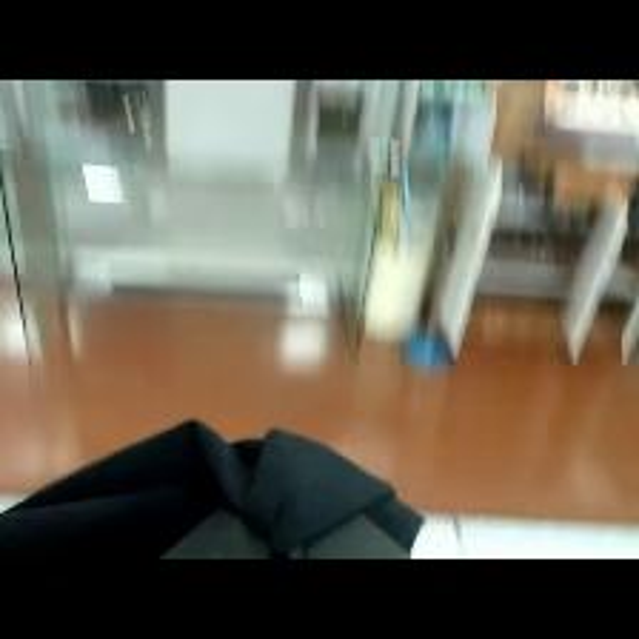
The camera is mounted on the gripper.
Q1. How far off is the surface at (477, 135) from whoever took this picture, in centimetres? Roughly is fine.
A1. Around 88 centimetres.

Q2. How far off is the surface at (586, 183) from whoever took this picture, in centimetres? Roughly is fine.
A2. Around 92 centimetres.

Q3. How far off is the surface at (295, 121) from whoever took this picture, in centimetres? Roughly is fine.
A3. Around 91 centimetres.

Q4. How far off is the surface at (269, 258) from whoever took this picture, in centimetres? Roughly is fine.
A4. Around 103 centimetres.

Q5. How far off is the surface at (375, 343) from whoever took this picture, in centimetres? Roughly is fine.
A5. Around 102 centimetres.

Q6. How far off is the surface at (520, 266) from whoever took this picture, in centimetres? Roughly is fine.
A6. Around 101 centimetres.

